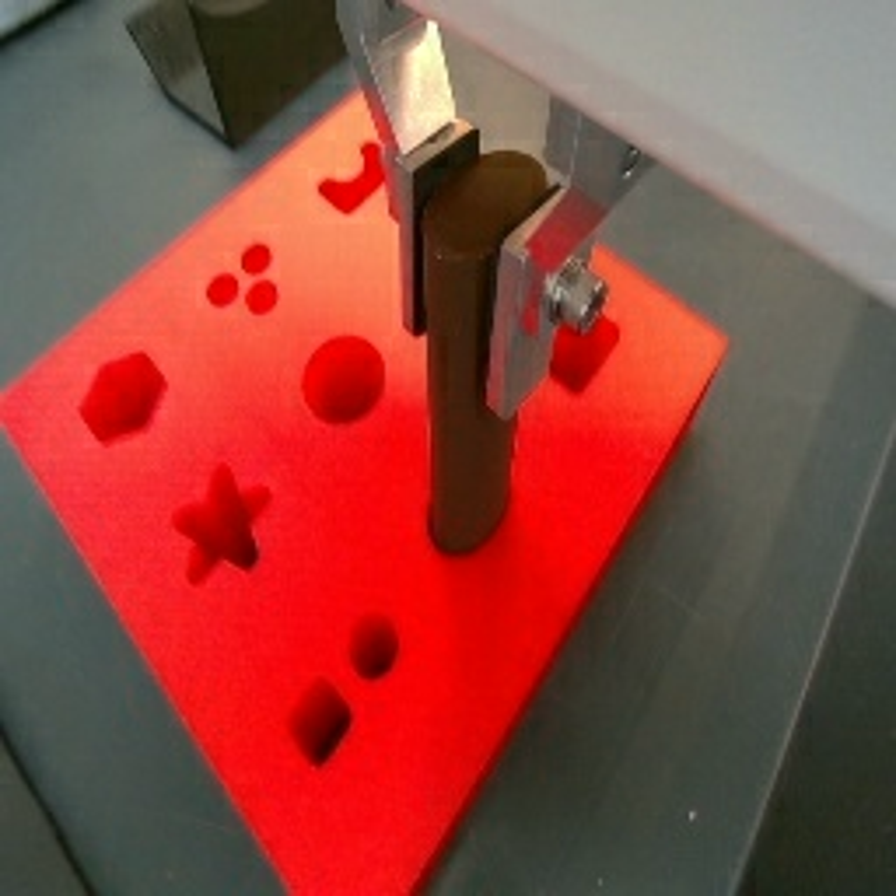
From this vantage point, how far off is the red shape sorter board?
Roughly 8.8 inches from the viewpoint.
